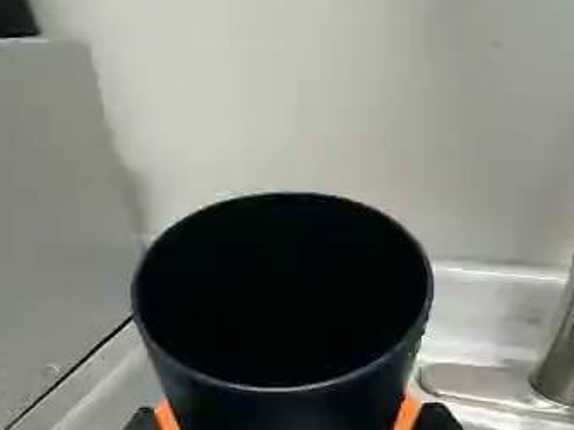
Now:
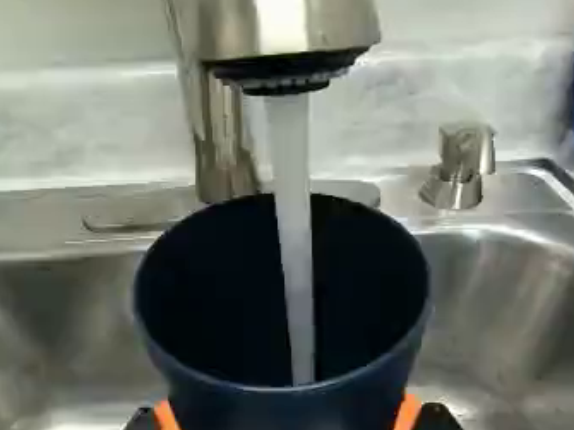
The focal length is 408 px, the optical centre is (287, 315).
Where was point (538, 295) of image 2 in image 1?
out of view
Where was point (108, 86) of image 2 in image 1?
[453, 277]
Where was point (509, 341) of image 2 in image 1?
out of view
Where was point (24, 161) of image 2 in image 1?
hidden
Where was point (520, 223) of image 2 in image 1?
out of view
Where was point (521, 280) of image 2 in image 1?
out of view
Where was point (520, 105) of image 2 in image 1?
out of view
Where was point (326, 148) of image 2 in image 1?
out of view
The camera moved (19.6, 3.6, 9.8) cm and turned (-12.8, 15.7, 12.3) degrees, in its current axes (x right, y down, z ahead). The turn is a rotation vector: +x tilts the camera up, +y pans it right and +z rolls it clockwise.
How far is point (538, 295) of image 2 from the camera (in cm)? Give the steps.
Same point in image 1: out of view, so can't triangulate
Depth by eye ≈ 31.8 cm
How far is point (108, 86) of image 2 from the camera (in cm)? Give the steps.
Same point in image 1: (453, 277)
Lens distortion: small
Corrected for the turn = (453, 277) rotated by (12.8, -15.7, -12.3) degrees = (318, 165)
Shift in x = 318 - 108 = 210 px
Pixels from centre = 318 - 287 = 31 px
Depth = (focal length * move right - pixels from centre * move ahead) / shift = (408 * 19.6 - 31 * 9.8) / 210 = (7996.8 - 303.8) / 210 = 7693 / 210 = 36.6 cm
